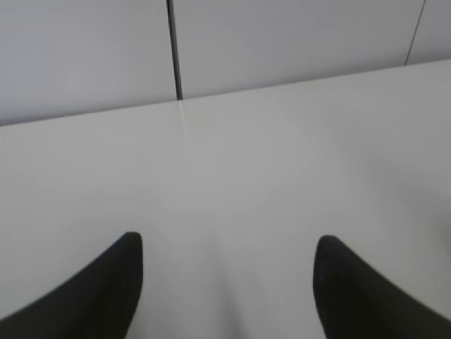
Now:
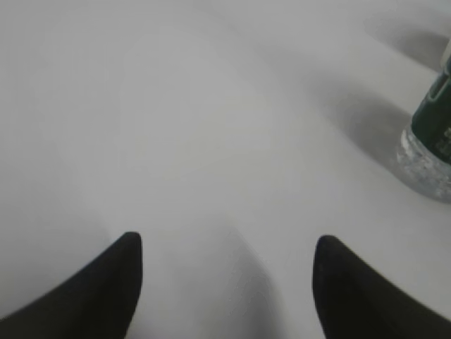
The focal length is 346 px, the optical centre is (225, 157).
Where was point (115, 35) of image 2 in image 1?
[272, 151]
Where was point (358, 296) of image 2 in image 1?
on the gripper
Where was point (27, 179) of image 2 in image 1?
[214, 267]
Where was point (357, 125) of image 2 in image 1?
out of view
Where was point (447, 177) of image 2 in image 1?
out of view
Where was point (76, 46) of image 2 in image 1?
[244, 158]
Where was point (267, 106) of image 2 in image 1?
[396, 237]
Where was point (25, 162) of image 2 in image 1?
[213, 253]
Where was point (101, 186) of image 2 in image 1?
[262, 283]
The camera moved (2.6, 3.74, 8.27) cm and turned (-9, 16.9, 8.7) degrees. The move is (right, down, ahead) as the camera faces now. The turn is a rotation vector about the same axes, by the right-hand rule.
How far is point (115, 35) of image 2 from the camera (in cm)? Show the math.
In image 1: (272, 151)
Lens distortion: small
Without the rotation = (272, 151) rotated by (9, -16.9, -8.7) degrees = (164, 96)
Parallax in y = 96 − 35 = 61 px
Pixels from centre = 96 − 157 = -61 px
Depth = (focal length × move down − pixels from centre × move ahead) ÷ parallax = (346 × 3.74 − (-61) × 8.27) ÷ 61 = (1294.04 − (-504.47)) ÷ 61 = 1798.51 ÷ 61 = 29.5 cm
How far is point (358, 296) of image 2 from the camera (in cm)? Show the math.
In image 1: it moves with the camera, so can't triangulate
Estimated depth ≈ 8.3 cm
